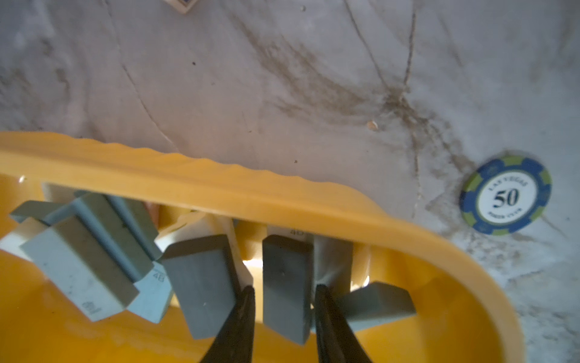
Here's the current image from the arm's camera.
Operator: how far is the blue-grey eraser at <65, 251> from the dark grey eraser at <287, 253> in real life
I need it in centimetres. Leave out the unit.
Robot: 9
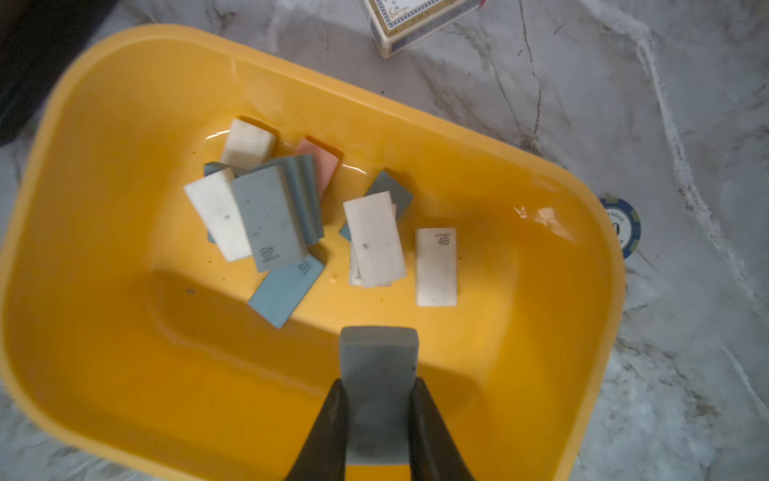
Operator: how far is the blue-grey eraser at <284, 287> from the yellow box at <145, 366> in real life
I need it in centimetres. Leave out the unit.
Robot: 8
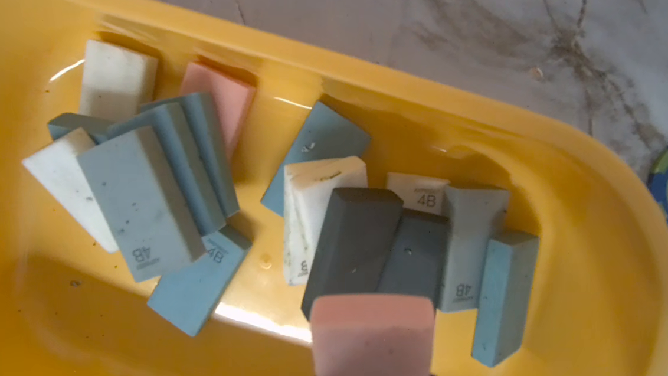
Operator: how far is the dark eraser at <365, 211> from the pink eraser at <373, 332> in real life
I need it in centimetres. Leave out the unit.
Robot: 5
